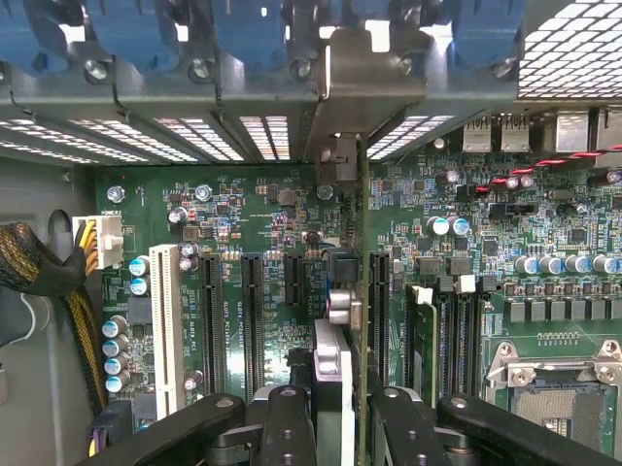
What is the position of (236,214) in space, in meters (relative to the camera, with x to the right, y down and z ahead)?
(-0.036, -0.012, 0.187)

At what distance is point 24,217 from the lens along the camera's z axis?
145mm

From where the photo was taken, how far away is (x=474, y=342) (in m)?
0.19

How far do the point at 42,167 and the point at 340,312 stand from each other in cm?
13.4

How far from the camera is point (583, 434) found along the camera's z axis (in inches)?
7.89

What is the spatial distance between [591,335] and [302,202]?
0.543ft

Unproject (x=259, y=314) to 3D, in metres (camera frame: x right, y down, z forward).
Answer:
(-0.024, 0.037, 0.188)

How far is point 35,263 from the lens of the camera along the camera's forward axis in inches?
4.72

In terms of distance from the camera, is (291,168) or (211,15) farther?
(291,168)

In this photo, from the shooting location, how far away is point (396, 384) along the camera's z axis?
7.64 inches

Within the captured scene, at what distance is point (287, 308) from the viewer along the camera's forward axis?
0.19 meters

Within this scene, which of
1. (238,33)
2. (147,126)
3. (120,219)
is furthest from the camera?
(120,219)

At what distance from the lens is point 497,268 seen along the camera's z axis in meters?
0.19

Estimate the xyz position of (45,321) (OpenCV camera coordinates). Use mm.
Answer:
(-101, 32, 144)

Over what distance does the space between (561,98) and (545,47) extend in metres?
0.06

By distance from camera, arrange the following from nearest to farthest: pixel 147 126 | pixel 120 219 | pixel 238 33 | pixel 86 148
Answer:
pixel 238 33 → pixel 147 126 → pixel 86 148 → pixel 120 219

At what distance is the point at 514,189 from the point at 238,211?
0.13 m

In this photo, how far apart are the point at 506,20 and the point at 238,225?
144mm

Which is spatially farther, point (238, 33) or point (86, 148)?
point (86, 148)

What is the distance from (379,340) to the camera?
0.19m

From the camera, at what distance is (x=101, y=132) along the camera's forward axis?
0.342 ft

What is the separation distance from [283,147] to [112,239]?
9.1 cm

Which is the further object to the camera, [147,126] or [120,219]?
[120,219]
